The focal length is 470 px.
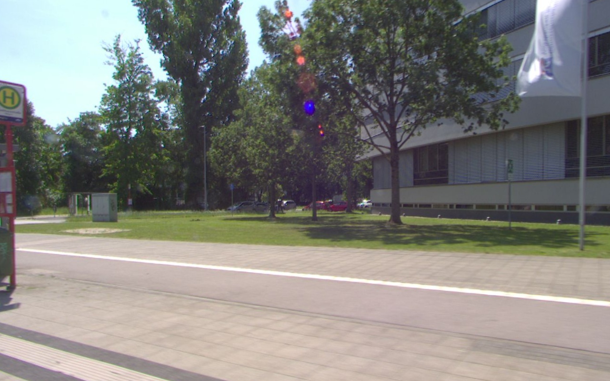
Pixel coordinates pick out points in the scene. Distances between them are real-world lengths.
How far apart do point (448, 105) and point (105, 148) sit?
180 ft

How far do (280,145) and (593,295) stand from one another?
20391 mm

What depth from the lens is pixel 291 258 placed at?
981cm

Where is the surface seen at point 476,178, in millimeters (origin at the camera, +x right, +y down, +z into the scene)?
(10080, -684, 26633)

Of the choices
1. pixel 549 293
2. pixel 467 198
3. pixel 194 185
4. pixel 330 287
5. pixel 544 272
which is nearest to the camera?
pixel 549 293

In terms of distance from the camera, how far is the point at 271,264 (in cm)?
924

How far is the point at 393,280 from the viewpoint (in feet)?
23.5

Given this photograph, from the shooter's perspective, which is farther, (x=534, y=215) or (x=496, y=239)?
(x=534, y=215)

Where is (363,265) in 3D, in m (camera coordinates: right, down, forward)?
(1.09, 1.34, 8.53)

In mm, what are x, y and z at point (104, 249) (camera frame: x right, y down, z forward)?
(-5247, 1507, 12617)

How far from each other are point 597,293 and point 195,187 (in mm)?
63876

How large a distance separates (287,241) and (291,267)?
447cm

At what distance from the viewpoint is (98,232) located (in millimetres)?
18220

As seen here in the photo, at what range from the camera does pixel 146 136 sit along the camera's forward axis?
60.0 meters

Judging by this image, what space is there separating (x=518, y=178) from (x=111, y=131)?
52.3m

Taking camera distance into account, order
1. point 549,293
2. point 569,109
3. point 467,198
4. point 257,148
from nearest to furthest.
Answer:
point 549,293 < point 569,109 < point 467,198 < point 257,148

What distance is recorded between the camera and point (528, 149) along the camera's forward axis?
2334 centimetres

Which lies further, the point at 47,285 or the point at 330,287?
the point at 47,285

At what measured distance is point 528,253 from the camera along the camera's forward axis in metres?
9.30

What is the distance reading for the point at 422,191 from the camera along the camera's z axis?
104 ft

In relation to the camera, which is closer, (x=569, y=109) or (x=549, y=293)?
(x=549, y=293)

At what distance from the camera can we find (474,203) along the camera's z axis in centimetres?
2677

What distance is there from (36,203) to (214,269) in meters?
51.7
